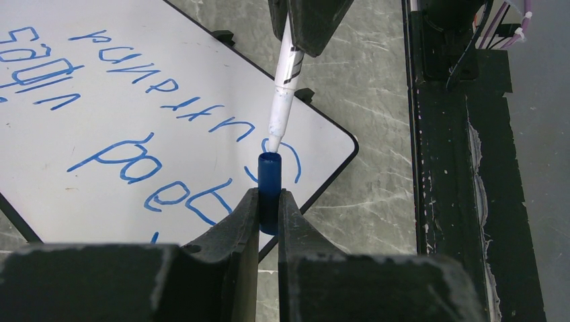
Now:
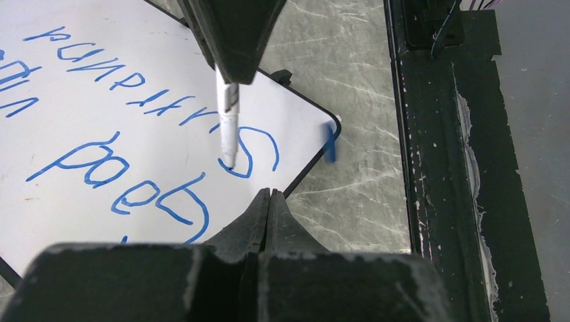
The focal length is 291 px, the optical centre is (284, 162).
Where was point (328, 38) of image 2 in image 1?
[350, 62]
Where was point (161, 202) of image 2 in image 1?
[191, 203]
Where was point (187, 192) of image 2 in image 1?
[215, 196]
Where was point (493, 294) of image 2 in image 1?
[496, 321]
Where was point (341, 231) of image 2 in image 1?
[351, 248]
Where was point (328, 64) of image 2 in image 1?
[348, 86]
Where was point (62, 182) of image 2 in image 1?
[100, 176]
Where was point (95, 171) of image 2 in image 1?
[130, 168]
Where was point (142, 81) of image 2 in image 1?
[175, 87]
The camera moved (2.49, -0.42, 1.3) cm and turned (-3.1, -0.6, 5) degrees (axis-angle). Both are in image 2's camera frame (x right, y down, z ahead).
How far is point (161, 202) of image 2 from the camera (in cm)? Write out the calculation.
Same point in image 1: (191, 203)
Lens distortion: small
Without the rotation = (191, 203) rotated by (3.1, 0.6, -5) degrees = (198, 195)
Shift in x = 198 - 161 = 37 px
Pixels from centre = 198 - 284 = -86 px
Depth = (focal length * move right - pixels from centre * move ahead) / shift = (291 * 2.49 - (-86) * 1.3) / 37 = (724.59 - (-111.8)) / 37 = 836.39 / 37 = 22.6 cm
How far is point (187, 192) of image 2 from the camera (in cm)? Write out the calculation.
Same point in image 1: (215, 196)
Lens distortion: small
Without the rotation = (215, 196) rotated by (3.1, 0.6, -5) degrees = (221, 186)
Shift in x = 221 - 187 = 34 px
Pixels from centre = 221 - 284 = -63 px
Depth = (focal length * move right - pixels from centre * move ahead) / shift = (291 * 2.49 - (-63) * 1.3) / 34 = (724.59 - (-81.9)) / 34 = 806.49 / 34 = 23.7 cm
